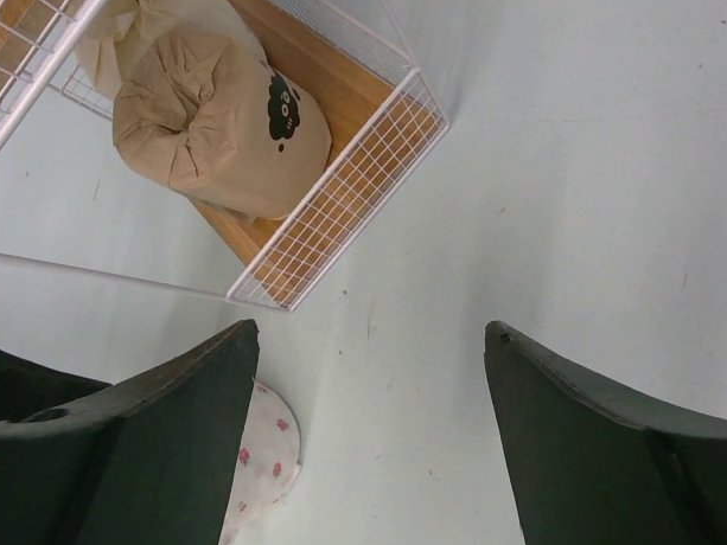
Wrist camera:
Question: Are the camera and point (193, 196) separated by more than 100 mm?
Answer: yes

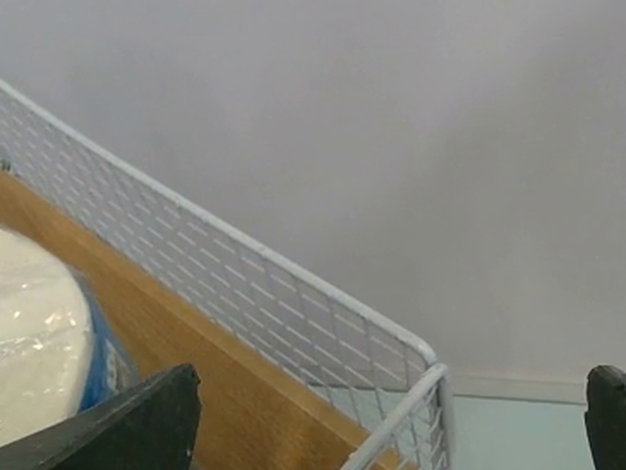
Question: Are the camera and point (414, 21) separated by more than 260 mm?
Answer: yes

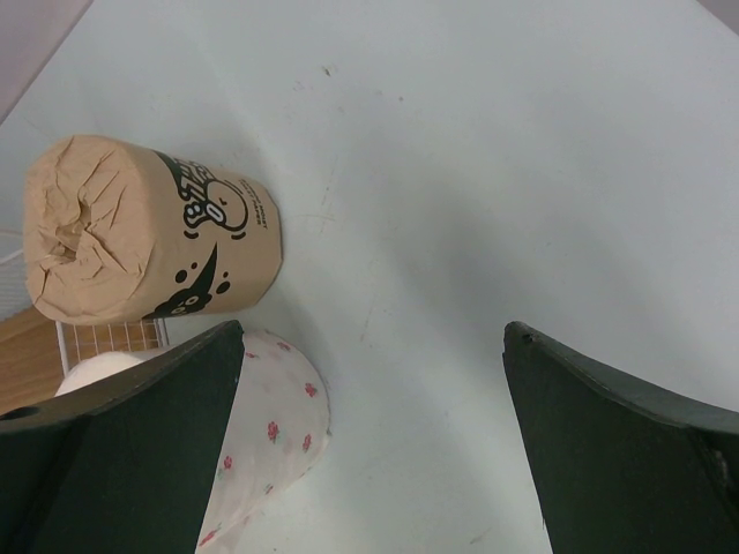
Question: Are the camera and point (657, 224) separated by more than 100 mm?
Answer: yes

